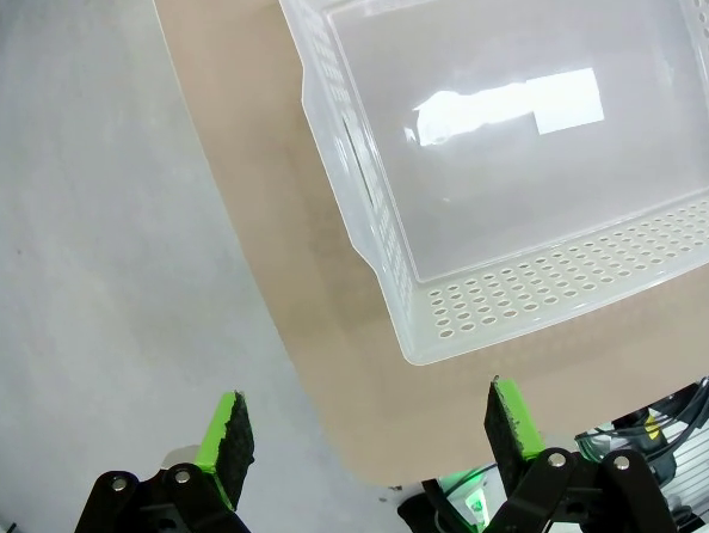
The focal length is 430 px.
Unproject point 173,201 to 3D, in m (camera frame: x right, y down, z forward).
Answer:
(-0.516, -0.186, 1.155)

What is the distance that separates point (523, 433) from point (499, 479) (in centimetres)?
46.2

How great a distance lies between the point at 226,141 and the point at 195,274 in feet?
3.416

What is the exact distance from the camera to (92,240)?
1.208 meters

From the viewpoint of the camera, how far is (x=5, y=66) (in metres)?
1.024

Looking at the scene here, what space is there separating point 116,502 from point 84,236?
1399 millimetres

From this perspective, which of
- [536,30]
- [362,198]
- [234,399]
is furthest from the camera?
[536,30]

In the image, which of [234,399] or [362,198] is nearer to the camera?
[234,399]

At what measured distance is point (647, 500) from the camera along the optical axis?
6.9 centimetres

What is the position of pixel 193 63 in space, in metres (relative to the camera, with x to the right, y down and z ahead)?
(-0.104, -0.131, 0.246)

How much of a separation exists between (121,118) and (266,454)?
47.62 inches

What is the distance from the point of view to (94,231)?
3.933 feet

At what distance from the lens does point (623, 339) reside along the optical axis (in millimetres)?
288

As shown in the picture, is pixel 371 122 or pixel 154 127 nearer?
pixel 371 122

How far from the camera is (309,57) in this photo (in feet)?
0.587

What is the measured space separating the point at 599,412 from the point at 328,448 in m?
1.231

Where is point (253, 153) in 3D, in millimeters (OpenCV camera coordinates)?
(-64, -71, 263)

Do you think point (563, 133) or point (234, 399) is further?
point (563, 133)

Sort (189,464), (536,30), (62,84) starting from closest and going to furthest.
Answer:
1. (189,464)
2. (536,30)
3. (62,84)

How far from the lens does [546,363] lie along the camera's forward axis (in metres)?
0.298

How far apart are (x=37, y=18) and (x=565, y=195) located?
1.584m

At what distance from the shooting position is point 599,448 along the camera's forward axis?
45.8 centimetres

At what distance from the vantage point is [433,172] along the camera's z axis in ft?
0.853
